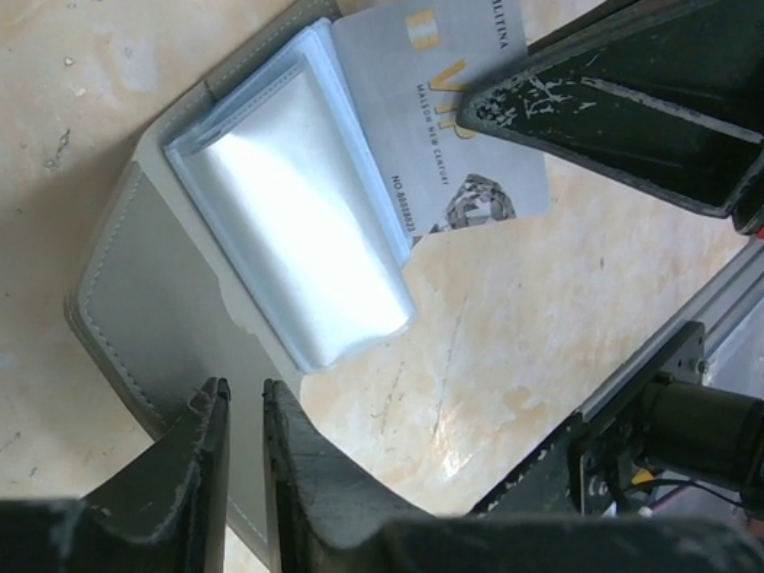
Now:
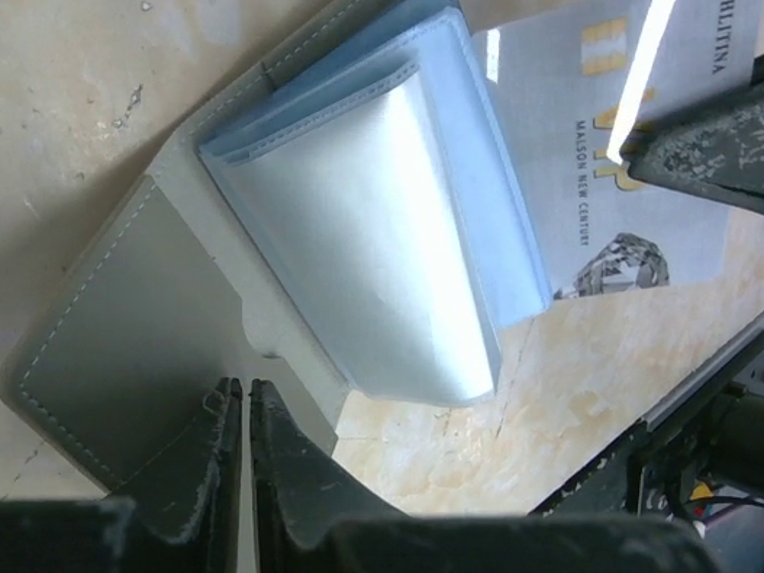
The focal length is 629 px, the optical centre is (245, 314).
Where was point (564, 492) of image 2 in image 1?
[508, 483]
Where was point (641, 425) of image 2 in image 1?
[577, 417]
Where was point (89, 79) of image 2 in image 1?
[21, 126]
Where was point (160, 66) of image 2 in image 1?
[85, 112]
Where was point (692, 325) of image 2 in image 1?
[616, 320]
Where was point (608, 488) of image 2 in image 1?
[550, 477]
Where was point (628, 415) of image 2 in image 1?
[562, 407]
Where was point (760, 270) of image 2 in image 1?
[677, 266]
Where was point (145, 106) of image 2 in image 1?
[75, 146]
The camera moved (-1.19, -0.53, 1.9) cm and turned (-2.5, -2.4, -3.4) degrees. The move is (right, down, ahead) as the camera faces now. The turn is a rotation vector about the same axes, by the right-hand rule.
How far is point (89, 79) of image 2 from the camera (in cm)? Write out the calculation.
In image 1: (21, 126)
Lens distortion: small
With the camera's turn undone = (21, 126) rotated by (2.5, 2.4, 3.4) degrees = (60, 86)
Shift in x = 60 - 89 = -29 px
Pixels from centre = 60 - 245 = -185 px
Depth = (focal length × move right - pixels from centre × move ahead) / shift = (629 × (-1.19) - (-185) × 1.9) / (-29) = (-748.51 - (-351.5)) / (-29) = -397.01 / (-29) = 13.7 cm
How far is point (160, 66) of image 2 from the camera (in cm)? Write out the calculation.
In image 1: (85, 112)
Lens distortion: small
With the camera's turn undone = (85, 112) rotated by (2.5, 2.4, 3.4) degrees = (124, 75)
Shift in x = 124 - 160 = -36 px
Pixels from centre = 124 - 245 = -121 px
Depth = (focal length × move right - pixels from centre × move ahead) / shift = (629 × (-1.19) - (-121) × 1.9) / (-36) = (-748.51 - (-229.9)) / (-36) = -518.61 / (-36) = 14.4 cm
